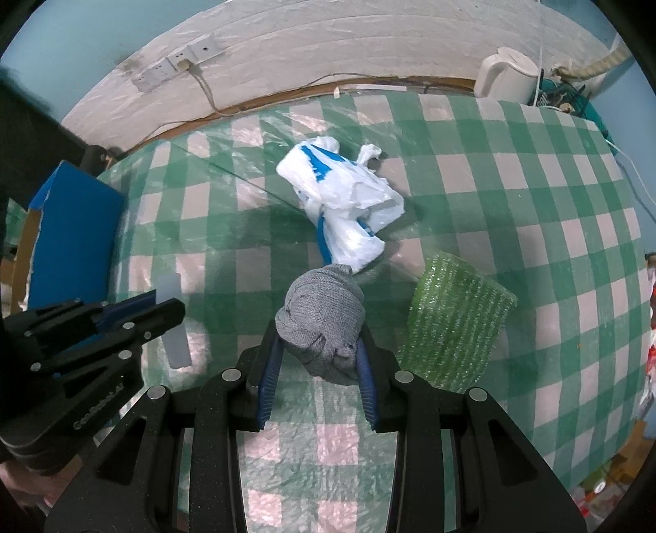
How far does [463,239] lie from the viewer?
17.1 centimetres

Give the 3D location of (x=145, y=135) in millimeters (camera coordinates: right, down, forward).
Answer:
(-722, -546, 783)

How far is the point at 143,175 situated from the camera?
0.761ft

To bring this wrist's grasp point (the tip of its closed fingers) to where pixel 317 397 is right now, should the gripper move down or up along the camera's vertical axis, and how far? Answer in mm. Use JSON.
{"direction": "down", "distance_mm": 59}

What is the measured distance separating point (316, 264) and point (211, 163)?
0.472 feet

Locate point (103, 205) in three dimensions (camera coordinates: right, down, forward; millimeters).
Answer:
(-268, -75, 226)

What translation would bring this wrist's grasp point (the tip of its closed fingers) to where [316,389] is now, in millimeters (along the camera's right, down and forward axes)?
(-2, 54, 39)

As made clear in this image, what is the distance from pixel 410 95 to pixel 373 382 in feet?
0.74

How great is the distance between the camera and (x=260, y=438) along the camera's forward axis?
0.534ft

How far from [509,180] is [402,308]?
15.1cm

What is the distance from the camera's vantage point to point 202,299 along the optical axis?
0.20 meters

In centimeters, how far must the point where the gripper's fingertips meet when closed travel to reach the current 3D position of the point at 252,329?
7.8

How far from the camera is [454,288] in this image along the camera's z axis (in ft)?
0.51

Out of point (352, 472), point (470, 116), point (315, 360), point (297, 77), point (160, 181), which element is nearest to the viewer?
point (315, 360)

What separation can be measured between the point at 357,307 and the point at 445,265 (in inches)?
3.71

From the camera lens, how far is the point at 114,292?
0.22 metres

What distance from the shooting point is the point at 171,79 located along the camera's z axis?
548mm

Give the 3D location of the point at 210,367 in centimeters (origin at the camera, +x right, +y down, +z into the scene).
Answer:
(-8.8, 8.4, 18.3)

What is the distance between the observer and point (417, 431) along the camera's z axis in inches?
2.04

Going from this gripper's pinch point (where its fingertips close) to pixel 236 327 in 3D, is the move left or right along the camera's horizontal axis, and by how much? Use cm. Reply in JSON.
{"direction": "left", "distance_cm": 6.4}

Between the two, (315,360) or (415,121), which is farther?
(415,121)

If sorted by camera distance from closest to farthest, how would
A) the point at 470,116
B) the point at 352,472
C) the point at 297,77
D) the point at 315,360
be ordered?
the point at 315,360, the point at 352,472, the point at 470,116, the point at 297,77

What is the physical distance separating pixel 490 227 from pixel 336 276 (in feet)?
0.49

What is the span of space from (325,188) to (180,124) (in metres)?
0.96

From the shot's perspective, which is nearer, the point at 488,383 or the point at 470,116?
the point at 488,383

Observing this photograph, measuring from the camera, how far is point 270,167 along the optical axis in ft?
0.68

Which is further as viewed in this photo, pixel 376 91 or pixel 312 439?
pixel 376 91
